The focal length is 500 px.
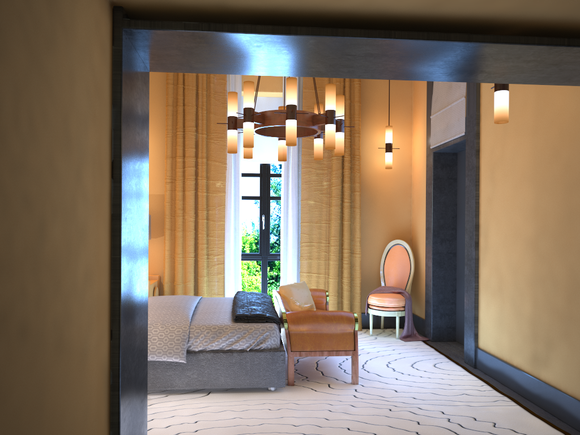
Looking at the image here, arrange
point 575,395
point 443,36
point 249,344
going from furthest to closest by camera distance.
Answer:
point 249,344
point 575,395
point 443,36

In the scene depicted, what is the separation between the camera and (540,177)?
12.1ft

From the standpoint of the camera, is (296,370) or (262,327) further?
(296,370)

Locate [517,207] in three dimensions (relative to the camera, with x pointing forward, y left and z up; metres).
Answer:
(4.00, -1.81, 0.16)

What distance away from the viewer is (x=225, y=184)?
6164mm

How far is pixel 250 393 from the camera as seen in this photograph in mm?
3888

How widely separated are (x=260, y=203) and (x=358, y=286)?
5.44 ft

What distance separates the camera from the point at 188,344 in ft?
12.6

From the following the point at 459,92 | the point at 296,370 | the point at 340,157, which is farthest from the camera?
the point at 340,157

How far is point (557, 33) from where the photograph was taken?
7.55ft

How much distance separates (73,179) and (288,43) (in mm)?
1127

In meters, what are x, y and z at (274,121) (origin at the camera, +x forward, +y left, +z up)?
(4.19, 0.13, 0.89)

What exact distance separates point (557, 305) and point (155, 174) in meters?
4.63

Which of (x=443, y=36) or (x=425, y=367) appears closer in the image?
(x=443, y=36)

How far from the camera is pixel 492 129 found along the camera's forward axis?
14.5 ft

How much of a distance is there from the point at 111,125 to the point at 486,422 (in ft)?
9.68

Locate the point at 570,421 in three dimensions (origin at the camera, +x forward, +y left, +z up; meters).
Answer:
(3.31, -1.84, -1.27)

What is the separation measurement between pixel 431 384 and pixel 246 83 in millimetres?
2891

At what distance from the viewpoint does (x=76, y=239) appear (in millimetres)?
1627

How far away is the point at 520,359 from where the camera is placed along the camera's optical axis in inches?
155

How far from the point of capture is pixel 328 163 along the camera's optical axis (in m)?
6.28

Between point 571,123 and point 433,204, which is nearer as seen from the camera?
point 571,123

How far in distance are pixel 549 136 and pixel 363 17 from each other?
83.7 inches
